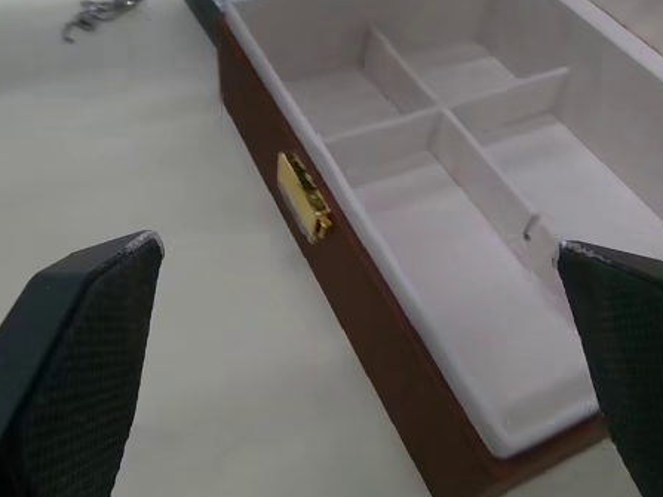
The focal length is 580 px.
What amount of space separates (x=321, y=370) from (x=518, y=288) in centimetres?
8.8

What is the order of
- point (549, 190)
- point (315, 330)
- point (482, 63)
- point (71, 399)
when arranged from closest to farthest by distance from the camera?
point (71, 399)
point (315, 330)
point (549, 190)
point (482, 63)

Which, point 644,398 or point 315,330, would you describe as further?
point 315,330

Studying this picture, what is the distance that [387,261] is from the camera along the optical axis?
182 mm

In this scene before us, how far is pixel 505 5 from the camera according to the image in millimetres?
322

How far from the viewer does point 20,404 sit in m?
0.057

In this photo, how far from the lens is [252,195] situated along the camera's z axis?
0.265 meters

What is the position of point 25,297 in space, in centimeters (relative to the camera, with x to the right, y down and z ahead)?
(-3.7, 0.6, 7.0)

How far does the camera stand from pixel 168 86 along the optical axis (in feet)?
1.008

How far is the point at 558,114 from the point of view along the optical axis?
30.8 cm

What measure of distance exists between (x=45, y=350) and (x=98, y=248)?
0.027 metres

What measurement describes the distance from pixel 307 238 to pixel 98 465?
0.166 m

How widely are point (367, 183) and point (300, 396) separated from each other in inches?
4.15

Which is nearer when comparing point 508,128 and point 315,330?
point 315,330

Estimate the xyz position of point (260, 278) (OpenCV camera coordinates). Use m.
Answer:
(-0.029, 0.012, 0.239)

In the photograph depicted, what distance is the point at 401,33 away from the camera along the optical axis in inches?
12.53

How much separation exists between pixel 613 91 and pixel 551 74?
0.104 feet

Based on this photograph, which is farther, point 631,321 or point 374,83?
point 374,83

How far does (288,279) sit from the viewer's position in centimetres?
24.0

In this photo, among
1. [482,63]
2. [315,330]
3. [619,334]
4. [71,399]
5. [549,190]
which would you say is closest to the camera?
[71,399]

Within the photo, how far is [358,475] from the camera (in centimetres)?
19.8

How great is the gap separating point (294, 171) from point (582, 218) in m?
0.137

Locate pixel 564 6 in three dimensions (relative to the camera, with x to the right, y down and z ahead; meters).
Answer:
(0.119, -0.123, 0.289)
